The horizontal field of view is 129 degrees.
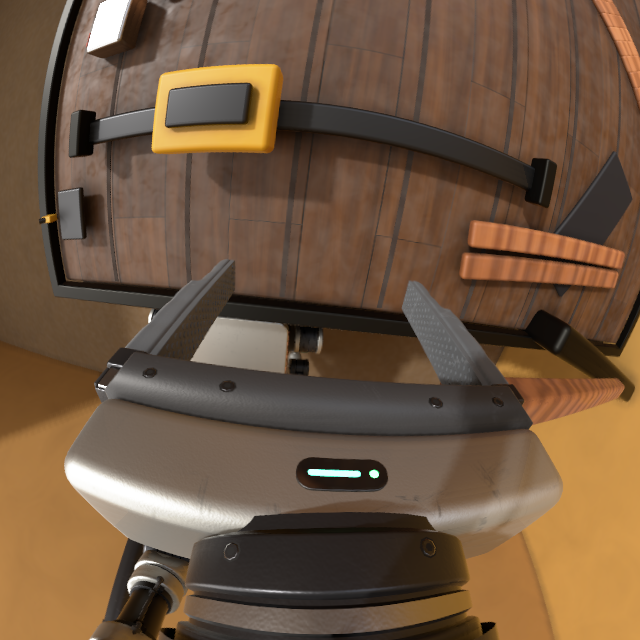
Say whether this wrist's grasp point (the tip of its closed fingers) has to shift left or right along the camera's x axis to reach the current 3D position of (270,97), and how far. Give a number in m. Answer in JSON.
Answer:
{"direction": "left", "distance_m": 0.065}

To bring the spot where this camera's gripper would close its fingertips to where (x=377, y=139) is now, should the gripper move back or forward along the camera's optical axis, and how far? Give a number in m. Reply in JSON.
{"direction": "forward", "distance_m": 0.151}

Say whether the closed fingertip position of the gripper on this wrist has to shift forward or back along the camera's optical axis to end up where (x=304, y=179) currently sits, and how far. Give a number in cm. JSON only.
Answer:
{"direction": "forward", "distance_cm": 22.5}

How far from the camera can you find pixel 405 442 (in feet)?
0.200

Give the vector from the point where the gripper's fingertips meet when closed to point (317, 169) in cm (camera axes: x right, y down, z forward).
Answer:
(-0.5, -22.1, 21.6)

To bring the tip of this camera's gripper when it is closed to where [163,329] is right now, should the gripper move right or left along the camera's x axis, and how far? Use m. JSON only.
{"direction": "left", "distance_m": 0.067}

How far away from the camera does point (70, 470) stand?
1.51 inches

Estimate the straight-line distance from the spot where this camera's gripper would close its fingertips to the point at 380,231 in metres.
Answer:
0.315

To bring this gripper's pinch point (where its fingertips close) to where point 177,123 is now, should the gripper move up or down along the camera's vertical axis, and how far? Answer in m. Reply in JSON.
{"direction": "up", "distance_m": 0.233}

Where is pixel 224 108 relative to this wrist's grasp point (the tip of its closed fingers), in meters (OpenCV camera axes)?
(-0.122, -0.241, 0.068)

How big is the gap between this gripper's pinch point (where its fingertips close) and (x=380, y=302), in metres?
0.353

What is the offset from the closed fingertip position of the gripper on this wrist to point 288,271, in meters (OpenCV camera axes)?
(-0.059, -0.062, 0.304)

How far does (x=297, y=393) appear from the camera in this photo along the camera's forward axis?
7.3 centimetres

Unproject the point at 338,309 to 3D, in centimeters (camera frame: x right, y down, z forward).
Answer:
(3.5, -2.0, 53.9)

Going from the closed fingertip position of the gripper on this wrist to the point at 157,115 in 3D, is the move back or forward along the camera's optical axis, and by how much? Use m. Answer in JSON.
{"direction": "forward", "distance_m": 0.073}

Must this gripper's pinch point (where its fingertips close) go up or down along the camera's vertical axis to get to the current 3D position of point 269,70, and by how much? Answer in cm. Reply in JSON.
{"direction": "up", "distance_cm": 29.5}

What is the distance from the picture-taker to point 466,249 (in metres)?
0.486

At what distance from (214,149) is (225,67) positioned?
12.2 centimetres

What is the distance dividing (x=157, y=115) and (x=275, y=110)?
0.171 m

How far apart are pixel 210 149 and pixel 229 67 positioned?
12.2 cm
